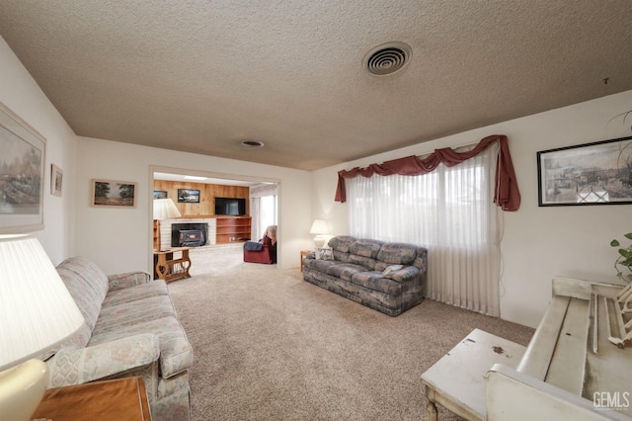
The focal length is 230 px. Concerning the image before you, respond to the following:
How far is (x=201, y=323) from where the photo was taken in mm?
2654

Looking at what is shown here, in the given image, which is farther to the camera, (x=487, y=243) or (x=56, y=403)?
(x=487, y=243)

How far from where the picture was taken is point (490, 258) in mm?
2814

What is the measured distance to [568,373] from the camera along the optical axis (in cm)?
84

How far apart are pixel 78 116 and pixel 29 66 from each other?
3.30 feet

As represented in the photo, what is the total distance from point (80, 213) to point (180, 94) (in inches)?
102

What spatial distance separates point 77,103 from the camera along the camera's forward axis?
224 cm

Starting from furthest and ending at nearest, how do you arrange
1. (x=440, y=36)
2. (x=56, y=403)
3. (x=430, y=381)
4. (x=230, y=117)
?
(x=230, y=117) > (x=440, y=36) > (x=430, y=381) > (x=56, y=403)

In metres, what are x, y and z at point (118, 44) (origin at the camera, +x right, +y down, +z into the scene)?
(-1.25, -1.04, 1.46)

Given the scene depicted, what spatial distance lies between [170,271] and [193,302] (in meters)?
1.70

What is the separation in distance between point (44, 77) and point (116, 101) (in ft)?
1.47

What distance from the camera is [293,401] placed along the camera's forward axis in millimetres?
1562

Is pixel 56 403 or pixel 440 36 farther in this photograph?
pixel 440 36

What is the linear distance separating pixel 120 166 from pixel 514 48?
4646 millimetres

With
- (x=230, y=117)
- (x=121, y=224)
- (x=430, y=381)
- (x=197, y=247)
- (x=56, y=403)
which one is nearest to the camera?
(x=56, y=403)

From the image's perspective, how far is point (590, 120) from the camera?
221cm

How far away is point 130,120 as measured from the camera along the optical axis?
2631 millimetres

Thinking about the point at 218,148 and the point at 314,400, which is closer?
the point at 314,400

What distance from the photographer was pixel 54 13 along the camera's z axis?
4.05 feet

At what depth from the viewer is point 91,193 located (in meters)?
3.26

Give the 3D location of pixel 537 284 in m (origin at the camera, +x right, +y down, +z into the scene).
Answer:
(2.39, 0.79, 2.50)

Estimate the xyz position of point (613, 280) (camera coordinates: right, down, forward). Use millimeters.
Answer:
(2666, 623, 2078)

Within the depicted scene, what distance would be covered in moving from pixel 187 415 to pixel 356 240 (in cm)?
320
